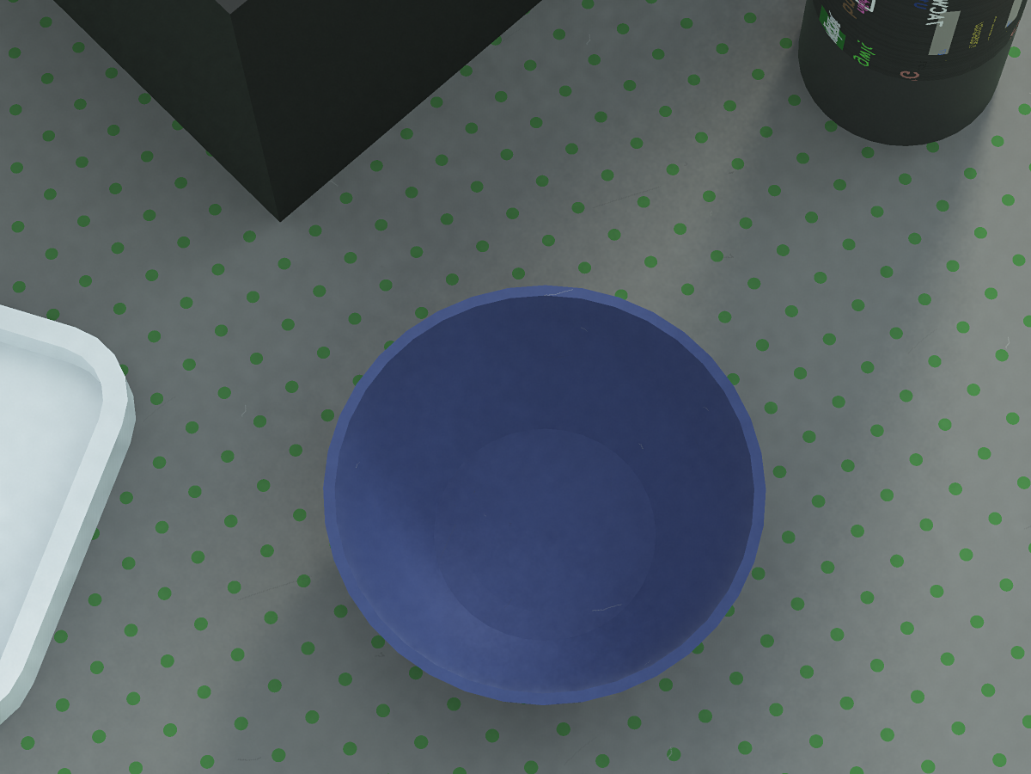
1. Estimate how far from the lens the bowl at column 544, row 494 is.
Maybe 687 mm.
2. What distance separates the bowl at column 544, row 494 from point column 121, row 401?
approx 119 mm
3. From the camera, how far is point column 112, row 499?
692 mm or so.
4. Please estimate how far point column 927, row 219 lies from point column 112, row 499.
It's about 245 mm.
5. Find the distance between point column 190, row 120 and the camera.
Estimated at 721 mm.
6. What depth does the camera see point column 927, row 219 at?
Estimated at 719 mm.
